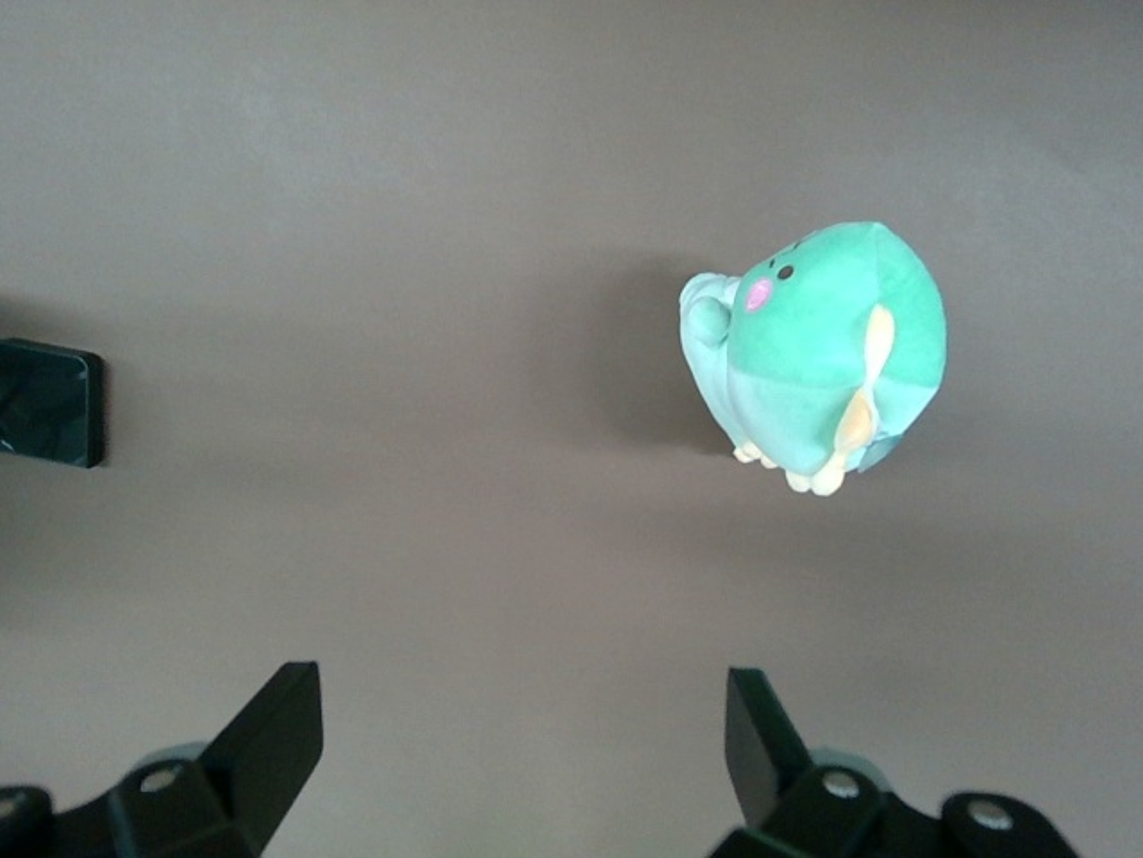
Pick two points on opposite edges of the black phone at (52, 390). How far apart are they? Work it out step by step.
Actual span ≈ 8.4 cm
Edges: (52, 345), (52, 460)
Apparent span = 460 - 345 = 115 px
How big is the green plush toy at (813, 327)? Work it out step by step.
Actual span ≈ 11.2 cm
Edges: (784, 249), (865, 469)
Apparent span = √((865 - 784)² + (469 - 249)²) = 234 px
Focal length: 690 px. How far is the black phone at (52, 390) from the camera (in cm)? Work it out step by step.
Distance = focal length × actual span / apparent span = 690 × 8.4 / 115 = 50.4 cm
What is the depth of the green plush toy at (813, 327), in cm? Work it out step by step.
Distance = focal length × actual span / apparent span = 690 × 11.2 / 234 = 33.0 cm
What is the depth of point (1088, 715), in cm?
55.3
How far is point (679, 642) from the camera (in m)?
0.544
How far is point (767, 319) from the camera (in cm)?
32.8
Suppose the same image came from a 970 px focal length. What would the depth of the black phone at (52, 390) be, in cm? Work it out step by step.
Distance = focal length × actual span / apparent span = 970 × 8.4 / 115 = 70.9 cm
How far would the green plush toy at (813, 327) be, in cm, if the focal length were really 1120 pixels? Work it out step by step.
Distance = focal length × actual span / apparent span = 1120 × 11.2 / 234 = 53.6 cm
